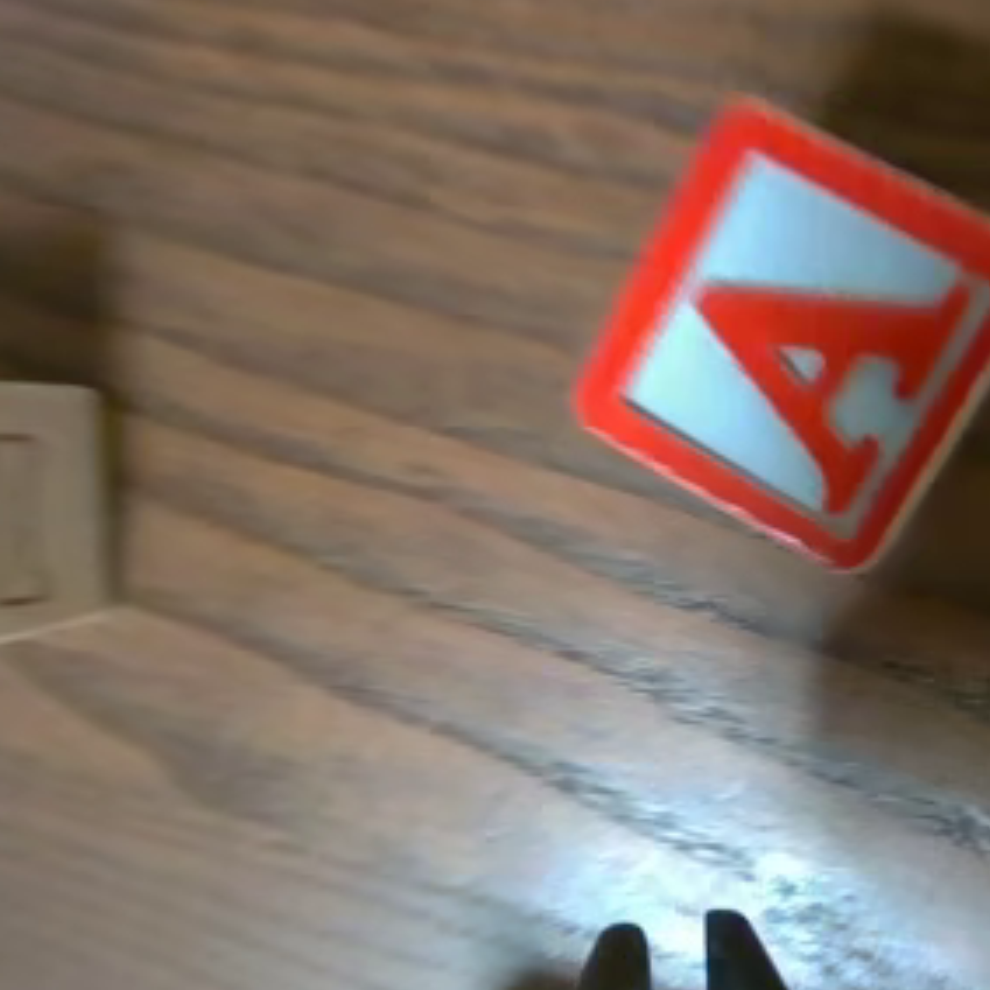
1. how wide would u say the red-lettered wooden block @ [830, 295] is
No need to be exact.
About 29 millimeters
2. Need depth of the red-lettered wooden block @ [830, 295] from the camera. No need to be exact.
About 89 millimeters
